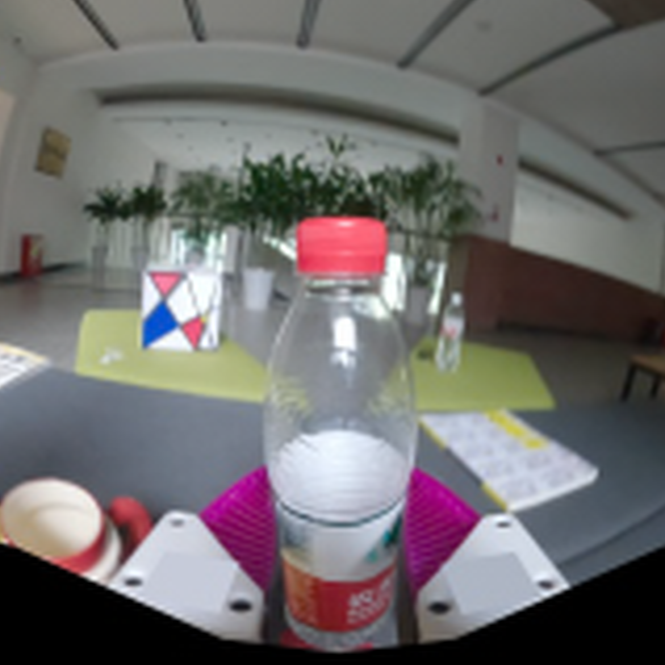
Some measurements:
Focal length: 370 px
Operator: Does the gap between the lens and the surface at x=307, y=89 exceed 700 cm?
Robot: No
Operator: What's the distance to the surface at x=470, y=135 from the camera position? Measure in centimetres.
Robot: 400.9
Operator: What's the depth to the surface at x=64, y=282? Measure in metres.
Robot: 3.972
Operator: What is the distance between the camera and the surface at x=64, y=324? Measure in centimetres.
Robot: 228.5
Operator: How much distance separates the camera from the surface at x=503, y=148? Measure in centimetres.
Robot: 391.1
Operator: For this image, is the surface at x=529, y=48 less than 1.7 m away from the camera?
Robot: No
